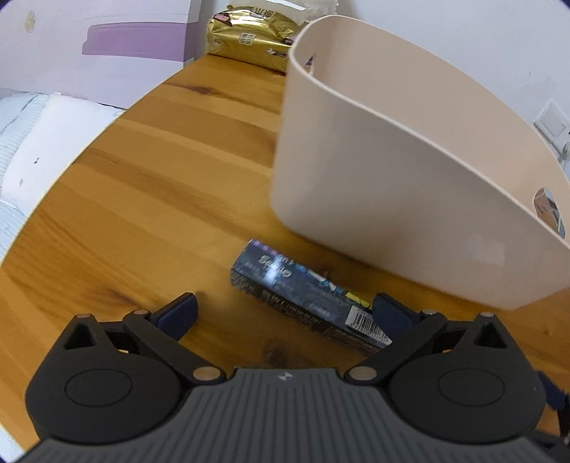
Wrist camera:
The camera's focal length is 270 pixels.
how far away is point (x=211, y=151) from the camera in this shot The depth is 22.1cm.
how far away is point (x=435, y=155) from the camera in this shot The depth is 8.9cm.
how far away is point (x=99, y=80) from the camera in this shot The depth is 51.0cm.
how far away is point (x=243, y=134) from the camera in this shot The depth is 23.9cm.
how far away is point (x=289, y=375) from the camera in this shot The depth is 6.0cm.
